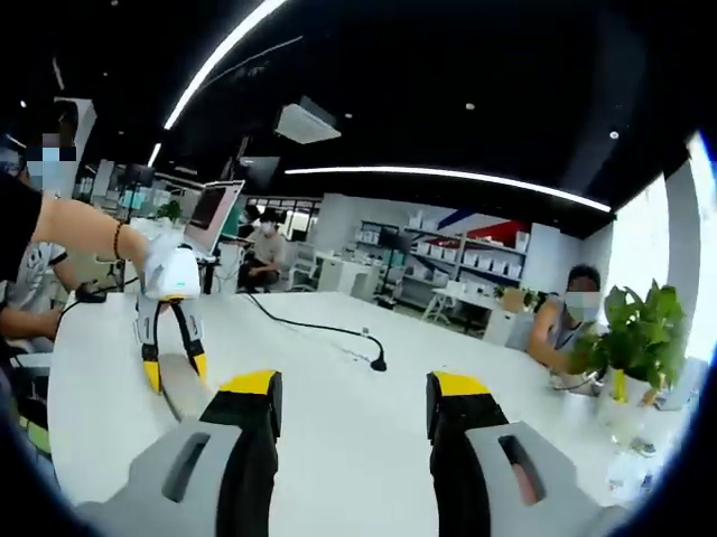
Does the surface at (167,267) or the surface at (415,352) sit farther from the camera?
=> surface at (415,352)
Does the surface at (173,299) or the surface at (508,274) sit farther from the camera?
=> surface at (508,274)
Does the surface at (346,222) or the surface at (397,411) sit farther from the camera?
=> surface at (346,222)
